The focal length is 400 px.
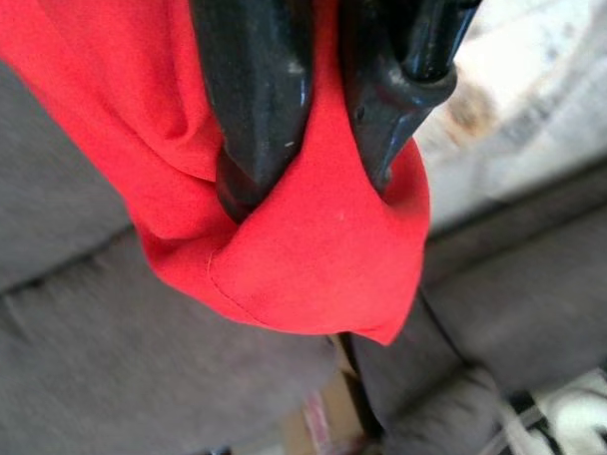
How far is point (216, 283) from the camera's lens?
0.293 feet

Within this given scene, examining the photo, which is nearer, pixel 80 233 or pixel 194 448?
pixel 80 233

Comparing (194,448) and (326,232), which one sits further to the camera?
(194,448)

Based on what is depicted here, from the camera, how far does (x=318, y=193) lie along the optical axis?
0.065 m

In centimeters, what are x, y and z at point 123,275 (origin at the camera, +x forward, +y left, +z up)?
(36.0, 16.5, -4.4)

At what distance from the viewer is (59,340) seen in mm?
360

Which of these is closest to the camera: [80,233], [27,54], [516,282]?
[27,54]

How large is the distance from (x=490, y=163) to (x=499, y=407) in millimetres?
609

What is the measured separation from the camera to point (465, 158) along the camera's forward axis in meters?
1.028

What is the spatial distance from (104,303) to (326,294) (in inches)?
13.20

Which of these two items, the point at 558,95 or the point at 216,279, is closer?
the point at 216,279

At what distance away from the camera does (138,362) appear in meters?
0.358

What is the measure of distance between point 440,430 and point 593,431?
48.6 cm

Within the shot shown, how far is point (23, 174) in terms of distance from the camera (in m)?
0.314

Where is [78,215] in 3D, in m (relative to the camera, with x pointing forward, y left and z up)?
(0.357, 0.205, 0.011)

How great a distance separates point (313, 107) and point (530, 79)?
1058 millimetres

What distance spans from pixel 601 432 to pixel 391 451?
0.573 metres

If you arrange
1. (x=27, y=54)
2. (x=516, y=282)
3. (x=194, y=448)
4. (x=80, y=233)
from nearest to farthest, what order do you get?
(x=27, y=54) → (x=80, y=233) → (x=194, y=448) → (x=516, y=282)

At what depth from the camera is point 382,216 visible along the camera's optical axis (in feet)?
0.244

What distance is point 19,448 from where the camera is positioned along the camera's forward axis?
15.31 inches

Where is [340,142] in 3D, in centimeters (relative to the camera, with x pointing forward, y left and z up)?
(6.3, -0.6, 1.3)

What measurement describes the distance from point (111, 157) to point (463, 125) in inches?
38.98

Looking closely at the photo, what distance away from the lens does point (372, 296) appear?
90mm
